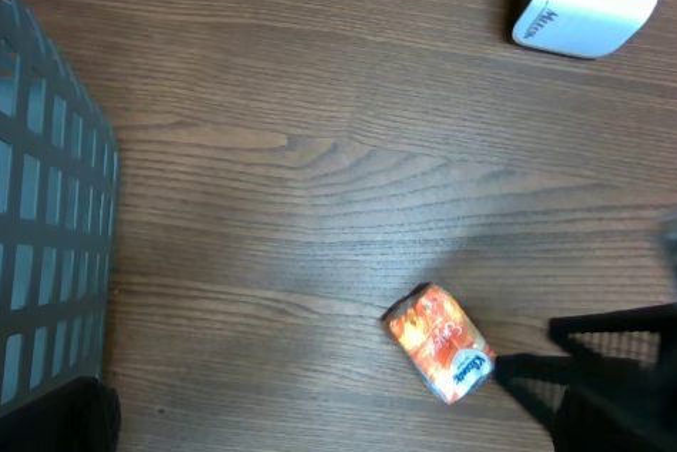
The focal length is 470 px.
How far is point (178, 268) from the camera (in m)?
0.351
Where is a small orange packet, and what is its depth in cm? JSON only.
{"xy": [439, 338], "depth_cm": 33.6}
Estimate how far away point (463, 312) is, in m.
0.343
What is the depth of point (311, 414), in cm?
35.3
